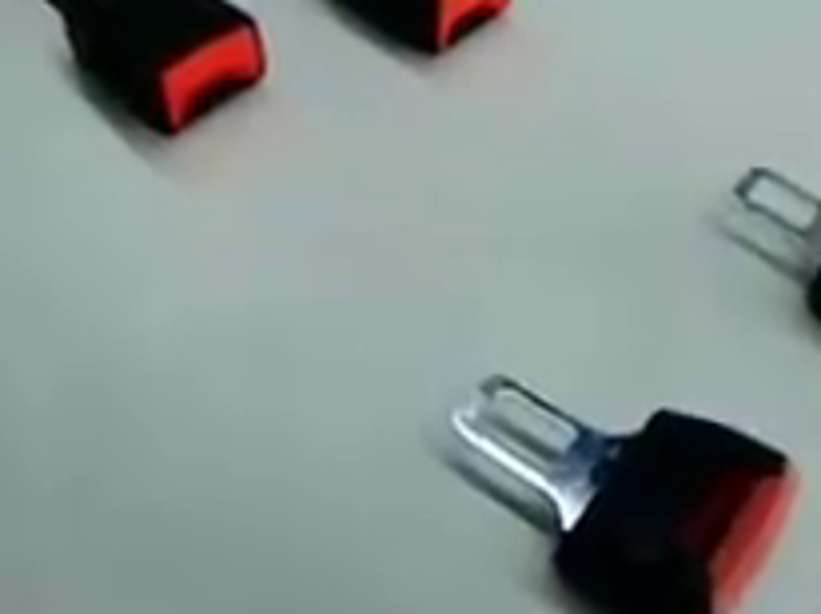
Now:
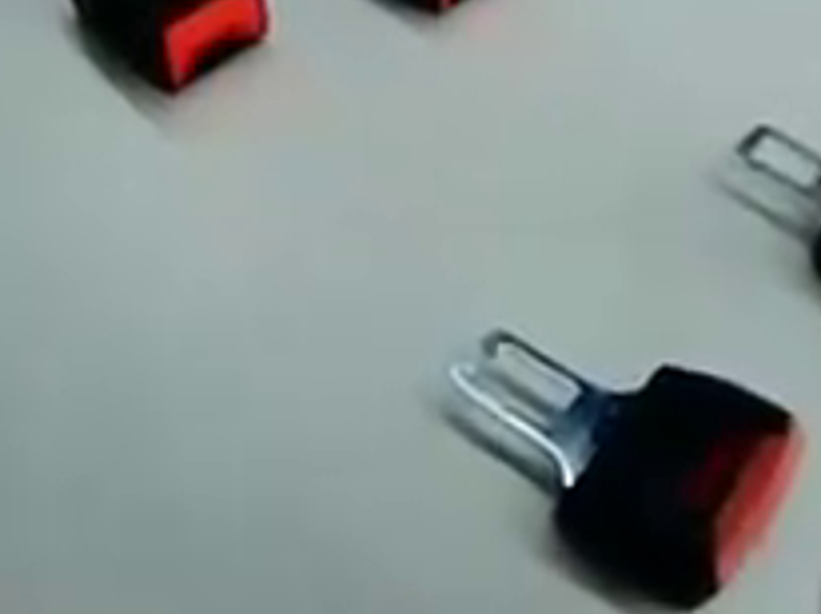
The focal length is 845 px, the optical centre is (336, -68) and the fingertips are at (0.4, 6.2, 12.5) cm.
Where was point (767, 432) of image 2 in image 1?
[762, 475]
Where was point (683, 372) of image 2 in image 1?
[680, 416]
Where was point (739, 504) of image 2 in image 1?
[732, 548]
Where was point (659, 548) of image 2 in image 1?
[656, 588]
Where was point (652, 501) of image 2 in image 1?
[649, 543]
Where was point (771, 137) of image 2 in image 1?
[767, 179]
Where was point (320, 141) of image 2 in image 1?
[318, 184]
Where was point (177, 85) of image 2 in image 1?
[174, 128]
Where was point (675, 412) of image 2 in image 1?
[672, 455]
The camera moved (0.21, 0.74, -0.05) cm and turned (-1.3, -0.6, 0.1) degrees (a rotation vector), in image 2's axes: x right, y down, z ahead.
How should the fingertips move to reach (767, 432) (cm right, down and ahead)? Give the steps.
In image 1: (762, 475)
Lens distortion: too large to triangulate
Depth by eye: about 14.5 cm
Right of the camera: about 9.5 cm
Down from the camera: about 11.1 cm
From the fingertips = (right, down, depth) - fingertips = (9.5, 11.1, 14.5) - (0.4, 6.2, 12.5) = (9.1, 4.9, 2.0) cm
Between the fingers? no
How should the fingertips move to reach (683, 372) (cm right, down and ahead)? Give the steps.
In image 1: (680, 416)
Lens distortion: too large to triangulate
Depth by eye: about 16.8 cm
Right of the camera: about 8.2 cm
Down from the camera: about 10.4 cm
From the fingertips = (right, down, depth) - fingertips = (8.2, 10.4, 16.8) - (0.4, 6.2, 12.5) = (7.8, 4.2, 4.3) cm
Between the fingers? no
